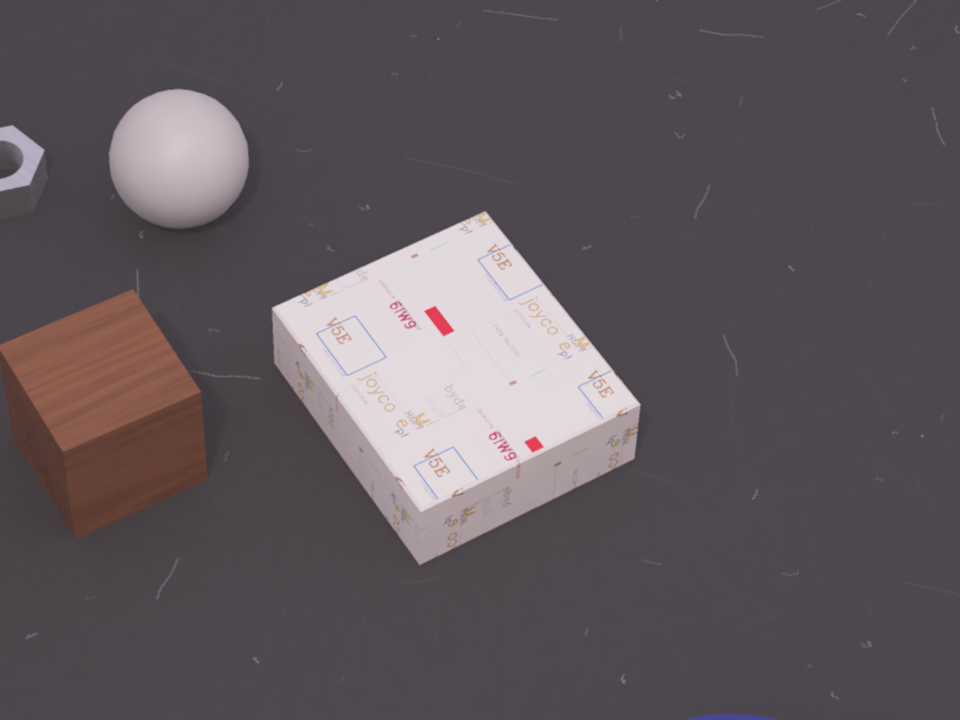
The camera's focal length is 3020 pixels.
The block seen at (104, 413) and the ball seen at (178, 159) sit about 10.1cm from each other.
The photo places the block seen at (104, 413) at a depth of 84.4cm.
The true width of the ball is 4.2cm.
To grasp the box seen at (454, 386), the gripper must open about 7.8cm.
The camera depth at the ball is 91.0cm.
